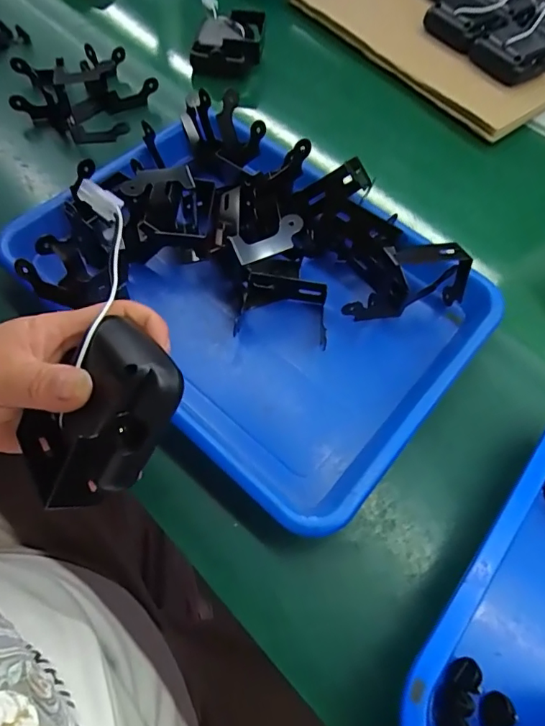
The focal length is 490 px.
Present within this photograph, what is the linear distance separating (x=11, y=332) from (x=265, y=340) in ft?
0.600

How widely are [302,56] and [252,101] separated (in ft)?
0.246

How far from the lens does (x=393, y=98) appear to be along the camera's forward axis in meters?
0.530

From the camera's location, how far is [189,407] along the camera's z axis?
1.112ft

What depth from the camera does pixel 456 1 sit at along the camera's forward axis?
54.6 cm

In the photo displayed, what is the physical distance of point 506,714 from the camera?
268mm

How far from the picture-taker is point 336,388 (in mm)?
362

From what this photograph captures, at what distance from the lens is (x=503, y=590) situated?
308 mm

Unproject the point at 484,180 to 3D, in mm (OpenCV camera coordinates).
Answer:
(210, -182, 487)

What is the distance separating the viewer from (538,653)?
0.292m

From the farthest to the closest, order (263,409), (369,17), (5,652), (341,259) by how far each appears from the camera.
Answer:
(369,17)
(341,259)
(263,409)
(5,652)

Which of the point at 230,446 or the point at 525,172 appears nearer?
the point at 230,446

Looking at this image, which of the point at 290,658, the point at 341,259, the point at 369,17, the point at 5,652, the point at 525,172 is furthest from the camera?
the point at 369,17

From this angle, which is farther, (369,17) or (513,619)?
(369,17)

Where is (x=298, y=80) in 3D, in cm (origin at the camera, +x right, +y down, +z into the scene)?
(2.9, -32.7, 55.8)

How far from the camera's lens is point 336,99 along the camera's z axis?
1.793ft

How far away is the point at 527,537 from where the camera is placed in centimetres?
32.2

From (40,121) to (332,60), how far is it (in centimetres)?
33.0

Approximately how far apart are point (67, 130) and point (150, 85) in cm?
9.5

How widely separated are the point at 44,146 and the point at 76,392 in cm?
39.3

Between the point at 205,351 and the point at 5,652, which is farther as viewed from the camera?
the point at 205,351

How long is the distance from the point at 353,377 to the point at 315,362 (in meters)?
0.030

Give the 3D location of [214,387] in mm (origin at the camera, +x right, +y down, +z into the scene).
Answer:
(-42, 17, 353)
